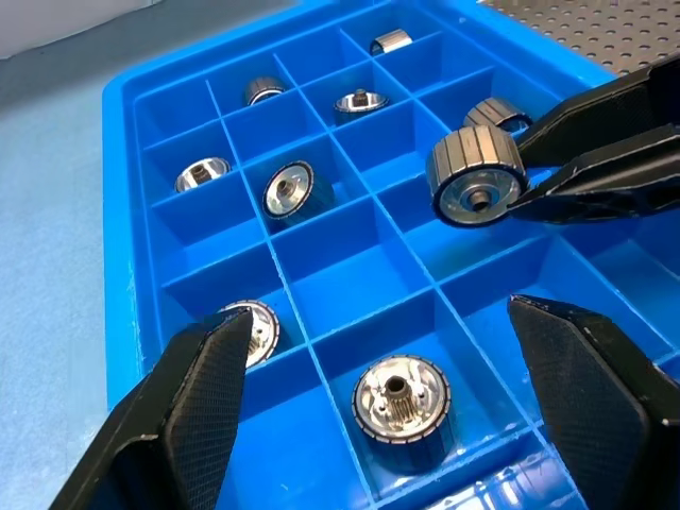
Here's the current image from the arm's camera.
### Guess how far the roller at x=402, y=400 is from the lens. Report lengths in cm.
Roughly 14.6 centimetres.

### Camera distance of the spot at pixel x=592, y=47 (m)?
It's roughly 0.300 metres from the lens.

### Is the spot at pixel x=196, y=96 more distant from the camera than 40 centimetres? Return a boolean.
false

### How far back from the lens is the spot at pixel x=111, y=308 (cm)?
The camera is 16.6 centimetres from the spot at pixel x=111, y=308.

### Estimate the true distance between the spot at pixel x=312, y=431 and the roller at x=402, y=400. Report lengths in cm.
Somewhere around 5.2 centimetres.

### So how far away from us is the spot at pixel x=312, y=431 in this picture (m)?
Around 0.177 metres.

